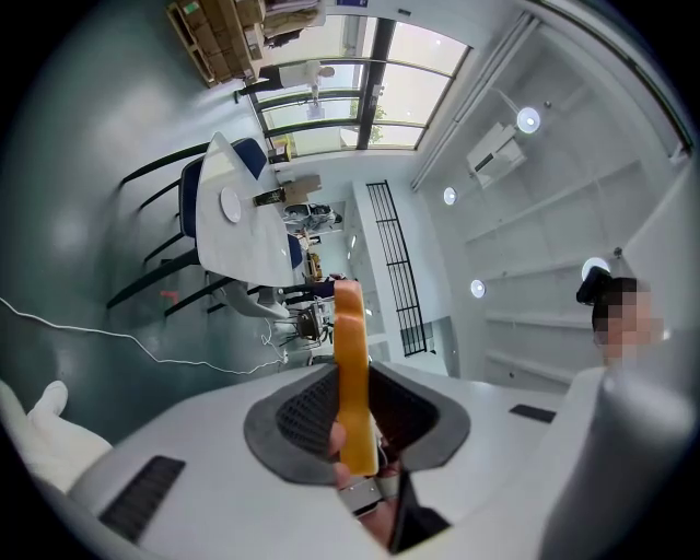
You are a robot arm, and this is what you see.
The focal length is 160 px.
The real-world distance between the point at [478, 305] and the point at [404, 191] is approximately 4.25 metres.
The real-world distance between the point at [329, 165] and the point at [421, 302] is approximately 4.73 metres.
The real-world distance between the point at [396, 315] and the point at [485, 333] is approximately 2.59 metres.
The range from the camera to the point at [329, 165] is 3.97 metres.
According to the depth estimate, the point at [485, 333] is 3.73 metres from the camera.
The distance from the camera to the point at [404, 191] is 5.07 metres.
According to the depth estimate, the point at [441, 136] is 2.93 metres from the camera.
